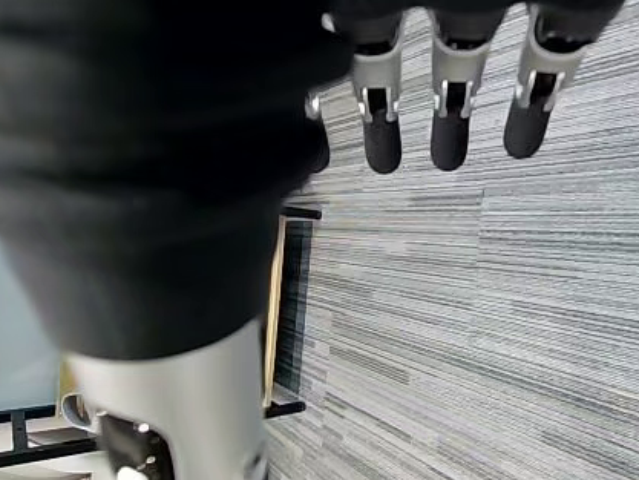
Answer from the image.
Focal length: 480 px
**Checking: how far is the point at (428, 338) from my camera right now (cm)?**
Around 85.9 centimetres.

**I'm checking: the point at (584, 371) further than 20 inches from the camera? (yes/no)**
yes

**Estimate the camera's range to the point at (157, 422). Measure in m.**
About 0.065 metres.

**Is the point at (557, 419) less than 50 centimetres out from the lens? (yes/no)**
no

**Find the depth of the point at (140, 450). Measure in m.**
It's 0.066 metres away.

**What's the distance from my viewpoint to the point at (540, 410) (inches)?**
Looks like 26.1 inches.

